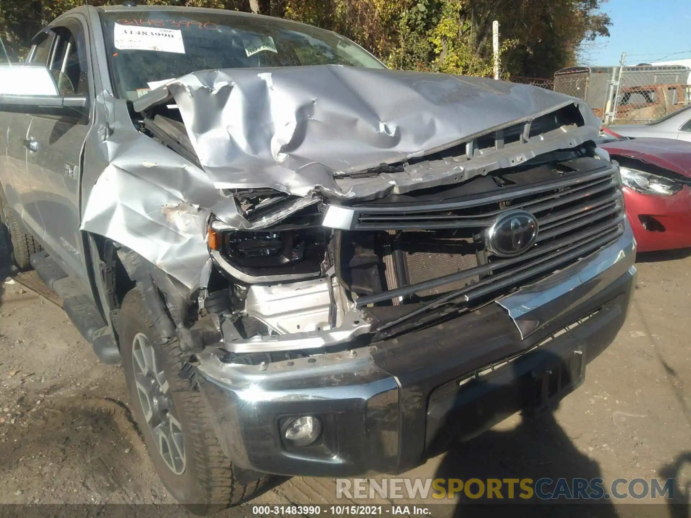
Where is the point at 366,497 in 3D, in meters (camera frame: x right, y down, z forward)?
(0.09, 1.03, 2.42)

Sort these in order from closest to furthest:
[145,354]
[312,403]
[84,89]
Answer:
[312,403] → [145,354] → [84,89]

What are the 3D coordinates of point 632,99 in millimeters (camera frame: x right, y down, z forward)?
(5885, -3273, 11461)

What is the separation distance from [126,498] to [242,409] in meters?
1.08

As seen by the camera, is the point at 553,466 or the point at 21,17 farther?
the point at 21,17

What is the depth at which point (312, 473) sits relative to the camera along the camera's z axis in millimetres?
1849

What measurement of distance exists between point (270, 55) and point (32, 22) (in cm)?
991

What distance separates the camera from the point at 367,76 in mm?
2275

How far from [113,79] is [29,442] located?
6.04ft

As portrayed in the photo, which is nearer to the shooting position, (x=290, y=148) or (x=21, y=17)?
(x=290, y=148)

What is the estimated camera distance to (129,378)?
2570mm

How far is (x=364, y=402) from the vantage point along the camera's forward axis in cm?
173

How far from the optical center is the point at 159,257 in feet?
6.46

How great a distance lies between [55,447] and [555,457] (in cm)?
238

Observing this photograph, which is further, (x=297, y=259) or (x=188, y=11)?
(x=188, y=11)

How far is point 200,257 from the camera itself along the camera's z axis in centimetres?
186

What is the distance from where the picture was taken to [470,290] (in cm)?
204

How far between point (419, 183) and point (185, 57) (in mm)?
1816

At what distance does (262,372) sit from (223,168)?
2.24 ft

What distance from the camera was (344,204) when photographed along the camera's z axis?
69.2 inches

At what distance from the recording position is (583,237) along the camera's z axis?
2432 mm

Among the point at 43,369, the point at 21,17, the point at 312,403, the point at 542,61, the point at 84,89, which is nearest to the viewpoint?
the point at 312,403

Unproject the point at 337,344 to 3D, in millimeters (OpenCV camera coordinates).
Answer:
(-25, 281, 1828)
